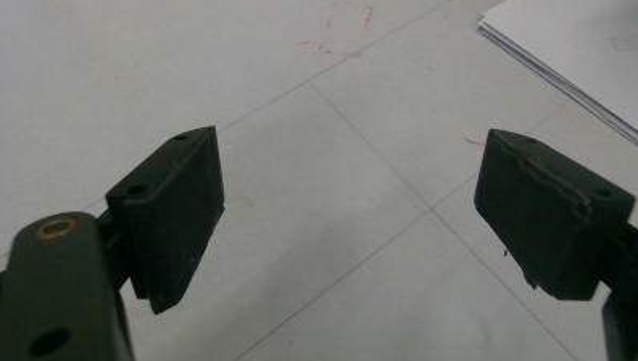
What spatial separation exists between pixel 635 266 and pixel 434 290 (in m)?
0.07

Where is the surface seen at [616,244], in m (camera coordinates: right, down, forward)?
(0.059, 0.013, 0.067)

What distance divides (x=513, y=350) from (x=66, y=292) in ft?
0.43

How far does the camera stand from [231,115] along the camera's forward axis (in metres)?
0.17

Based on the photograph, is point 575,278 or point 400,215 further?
point 400,215

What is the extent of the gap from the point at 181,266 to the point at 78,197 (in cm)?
10.5

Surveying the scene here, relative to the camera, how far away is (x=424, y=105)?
0.561 ft

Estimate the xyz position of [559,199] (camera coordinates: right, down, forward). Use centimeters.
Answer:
(5.1, 0.4, 7.2)

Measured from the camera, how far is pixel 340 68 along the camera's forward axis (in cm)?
18.5

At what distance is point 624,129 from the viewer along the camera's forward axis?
0.514ft

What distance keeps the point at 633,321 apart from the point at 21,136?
0.24 m

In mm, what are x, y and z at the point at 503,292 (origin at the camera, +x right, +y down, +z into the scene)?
(69, 42, 128)

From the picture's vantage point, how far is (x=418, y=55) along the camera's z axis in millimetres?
187

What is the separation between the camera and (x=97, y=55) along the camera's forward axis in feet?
0.65

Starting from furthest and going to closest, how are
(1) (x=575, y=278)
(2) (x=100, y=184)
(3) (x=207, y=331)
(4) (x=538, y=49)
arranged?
(4) (x=538, y=49) > (2) (x=100, y=184) > (3) (x=207, y=331) > (1) (x=575, y=278)

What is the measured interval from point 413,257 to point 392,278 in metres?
0.01

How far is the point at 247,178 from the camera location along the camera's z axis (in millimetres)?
157

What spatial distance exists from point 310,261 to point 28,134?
154mm

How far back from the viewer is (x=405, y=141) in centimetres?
16.2

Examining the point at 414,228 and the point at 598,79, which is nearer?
the point at 414,228

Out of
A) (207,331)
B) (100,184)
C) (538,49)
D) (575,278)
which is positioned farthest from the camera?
(538,49)

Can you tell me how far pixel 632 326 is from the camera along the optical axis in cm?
6.2
